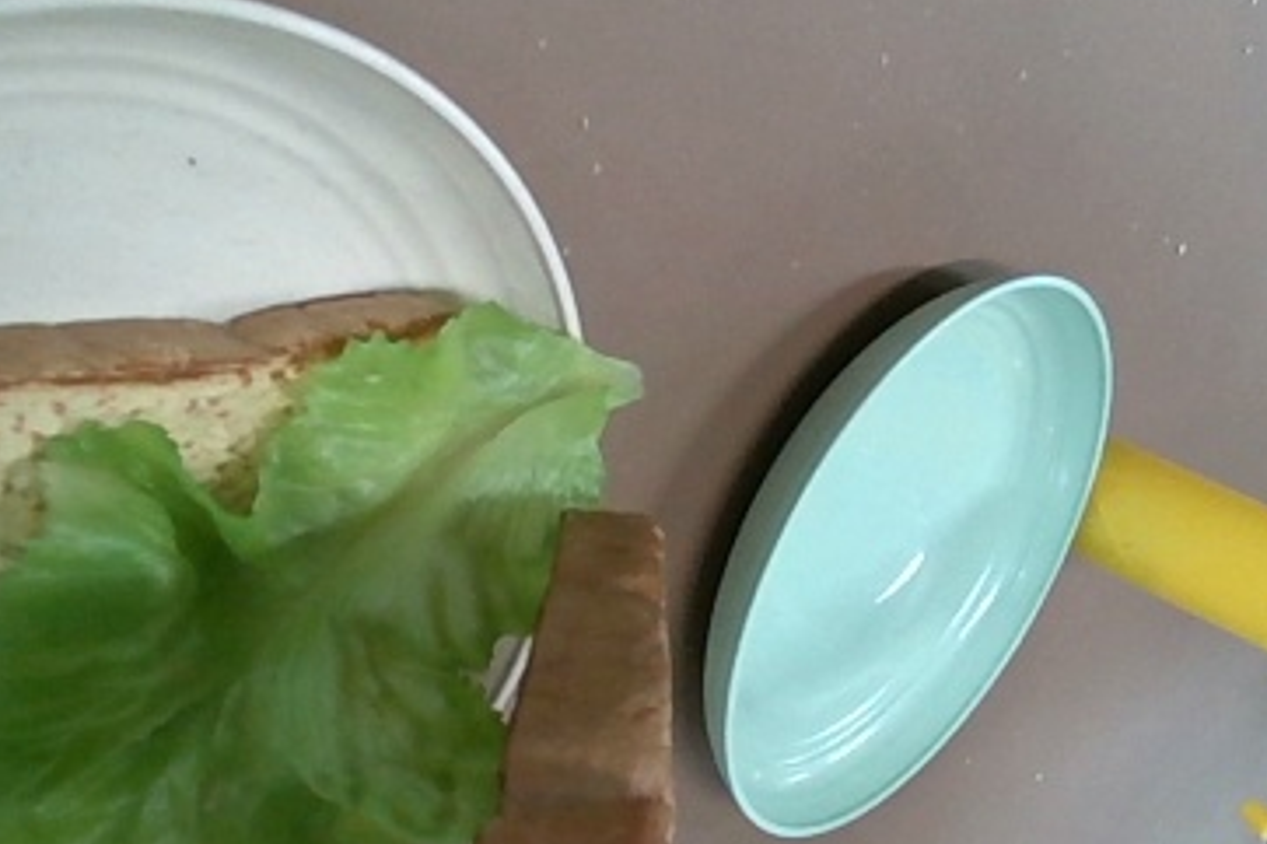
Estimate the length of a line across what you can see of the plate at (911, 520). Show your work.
Real size ≈ 19.8 cm
Opposite edges: (752, 822), (1044, 279)
Apparent size = √((1044 − 752)² + (822 − 279)²) = 617 px
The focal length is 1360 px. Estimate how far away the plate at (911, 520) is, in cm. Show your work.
Distance = focal length × real size ÷ apparent size = 1360 × 19.8 ÷ 617 = 43.6 cm
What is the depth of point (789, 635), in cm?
43.8
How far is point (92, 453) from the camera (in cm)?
21.1
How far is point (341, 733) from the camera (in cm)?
23.7
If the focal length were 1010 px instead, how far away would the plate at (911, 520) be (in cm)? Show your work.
Distance = focal length × real size ÷ apparent size = 1010 × 19.8 ÷ 617 = 32.4 cm
